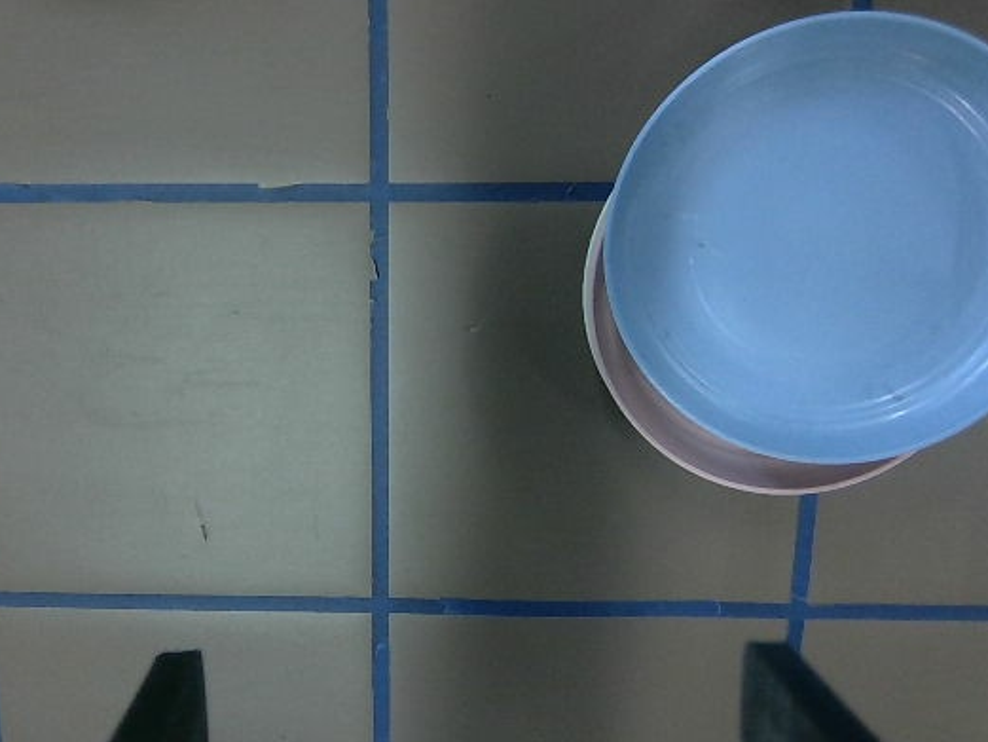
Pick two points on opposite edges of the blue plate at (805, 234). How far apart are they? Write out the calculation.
Actual size ≈ 20.2 cm
Edge pixels: (803, 19), (803, 460)
Apparent size = 460 - 19 = 441 px
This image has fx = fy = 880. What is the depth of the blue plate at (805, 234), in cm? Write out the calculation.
Distance from the camera = focal length · actual size / apparent size = 880 · 20.2 / 441 = 40.3 cm
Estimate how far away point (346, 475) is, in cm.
50.3
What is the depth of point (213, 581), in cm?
52.0
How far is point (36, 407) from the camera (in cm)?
50.3
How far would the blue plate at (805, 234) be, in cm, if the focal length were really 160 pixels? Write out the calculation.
Distance from the camera = focal length · actual size / apparent size = 160 · 20.2 / 441 = 7.3 cm
